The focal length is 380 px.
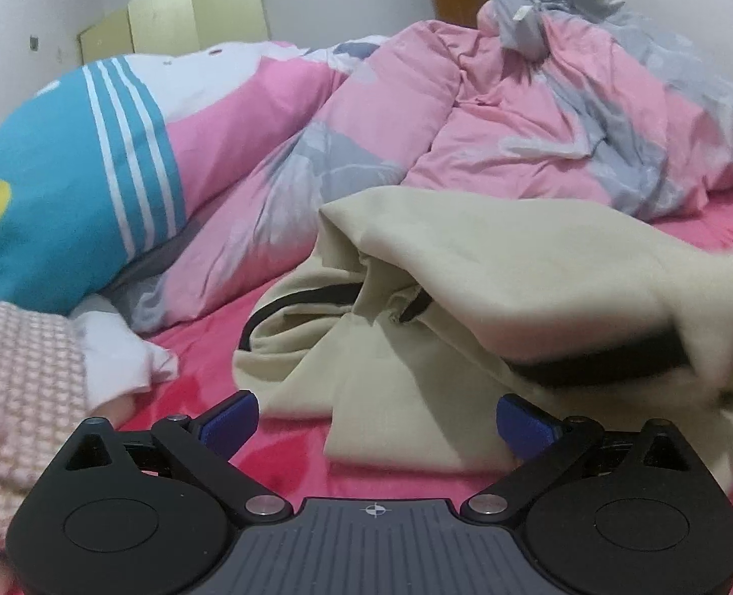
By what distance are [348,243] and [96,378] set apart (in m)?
0.218

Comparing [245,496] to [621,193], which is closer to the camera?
[245,496]

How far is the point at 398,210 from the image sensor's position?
0.682 ft

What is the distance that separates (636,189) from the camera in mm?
304

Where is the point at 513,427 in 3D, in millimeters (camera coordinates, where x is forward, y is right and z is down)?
(116, 50, 44)

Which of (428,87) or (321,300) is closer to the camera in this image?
(321,300)

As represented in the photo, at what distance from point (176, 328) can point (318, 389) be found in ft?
0.658

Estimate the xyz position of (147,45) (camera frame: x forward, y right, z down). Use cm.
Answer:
(131.6, -110.0, -126.6)

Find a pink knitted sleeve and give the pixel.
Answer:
(18, 394)

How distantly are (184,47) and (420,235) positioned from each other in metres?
1.962

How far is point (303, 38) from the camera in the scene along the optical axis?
1824 millimetres

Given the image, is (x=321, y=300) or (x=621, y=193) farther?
(x=621, y=193)

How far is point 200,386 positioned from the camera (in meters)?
0.246

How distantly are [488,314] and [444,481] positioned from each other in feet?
0.262

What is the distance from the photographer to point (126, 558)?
39 millimetres

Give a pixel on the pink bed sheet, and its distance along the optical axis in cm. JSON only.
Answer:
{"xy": [285, 459], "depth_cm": 17.4}

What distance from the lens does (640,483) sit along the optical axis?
53 mm

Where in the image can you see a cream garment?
(502,299)

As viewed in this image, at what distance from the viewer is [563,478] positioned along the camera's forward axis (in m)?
0.065

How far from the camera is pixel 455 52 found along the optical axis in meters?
0.498
